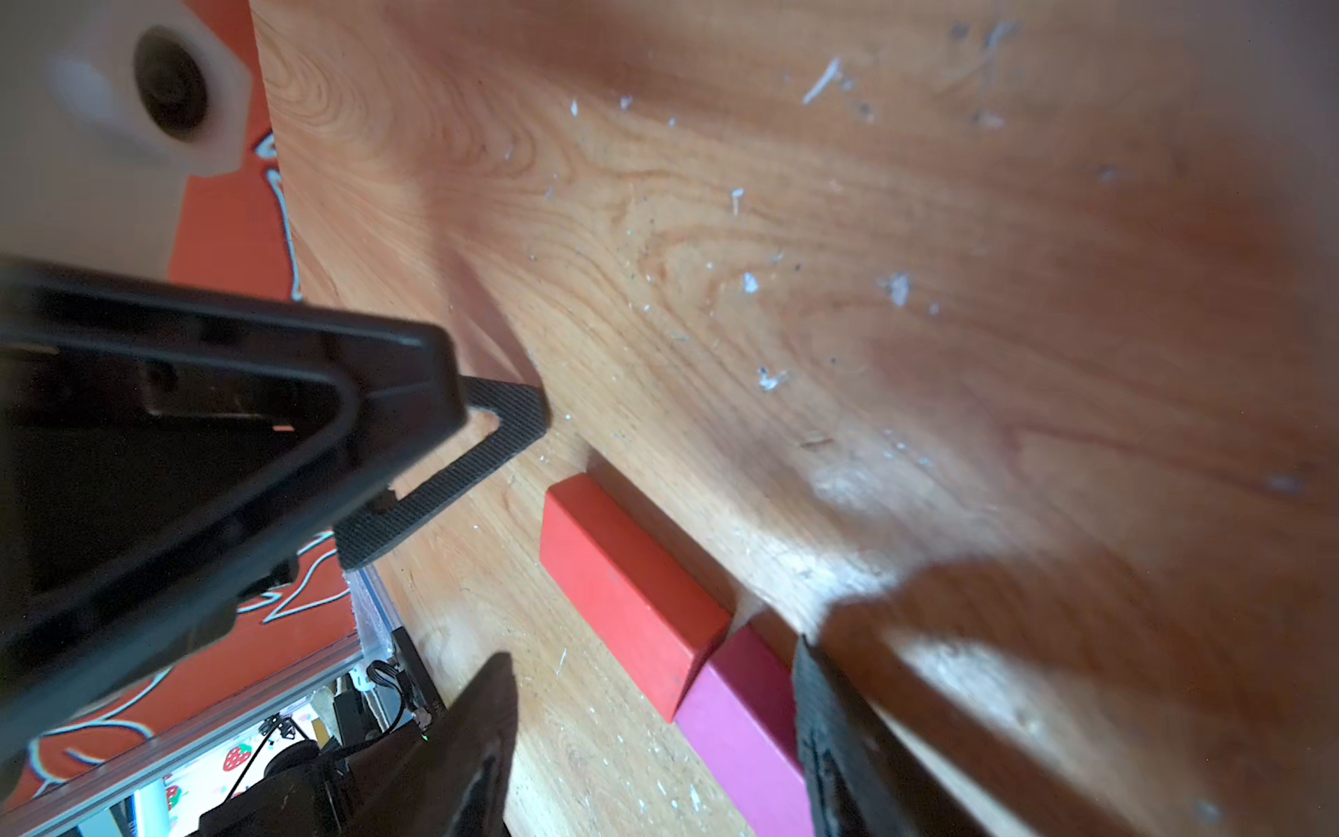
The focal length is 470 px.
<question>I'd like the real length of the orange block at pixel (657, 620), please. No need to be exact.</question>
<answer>6 cm</answer>
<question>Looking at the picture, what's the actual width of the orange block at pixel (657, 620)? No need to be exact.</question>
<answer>3 cm</answer>
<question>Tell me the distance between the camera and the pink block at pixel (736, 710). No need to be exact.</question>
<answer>10 cm</answer>
